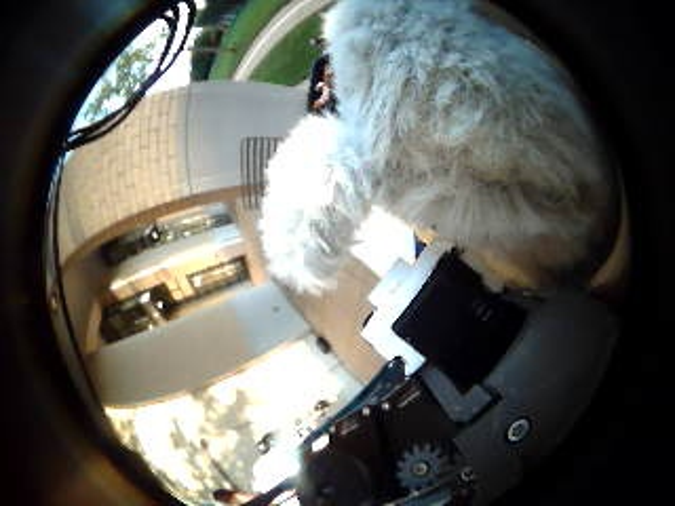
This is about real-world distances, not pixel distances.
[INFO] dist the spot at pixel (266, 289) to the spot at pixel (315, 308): 2.04 m
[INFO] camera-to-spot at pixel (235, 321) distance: 3.12 m
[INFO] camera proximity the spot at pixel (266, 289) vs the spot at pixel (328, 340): the spot at pixel (328, 340)
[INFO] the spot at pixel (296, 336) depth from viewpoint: 3.03 m
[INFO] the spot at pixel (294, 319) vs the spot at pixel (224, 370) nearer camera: the spot at pixel (224, 370)
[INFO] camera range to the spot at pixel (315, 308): 2.67 m
